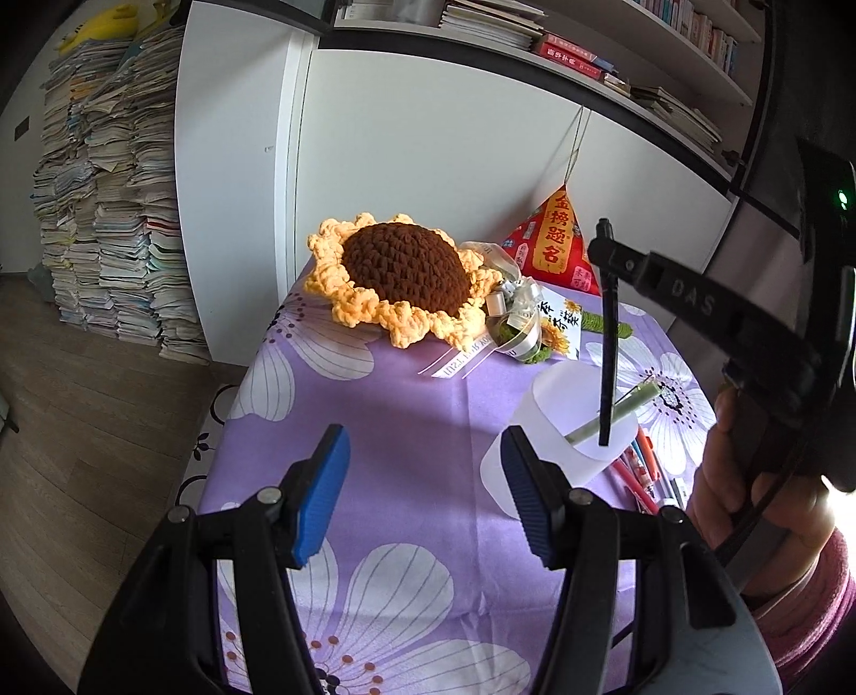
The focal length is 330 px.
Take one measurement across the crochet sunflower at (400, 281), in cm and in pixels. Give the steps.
Physical size: about 19.5 cm
Endpoints: (307, 242), (484, 316)
Apparent size = sqrt((484 - 307)^2 + (316 - 242)^2) = 192 px
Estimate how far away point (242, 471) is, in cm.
18.8
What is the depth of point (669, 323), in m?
0.827
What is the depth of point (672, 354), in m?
0.430
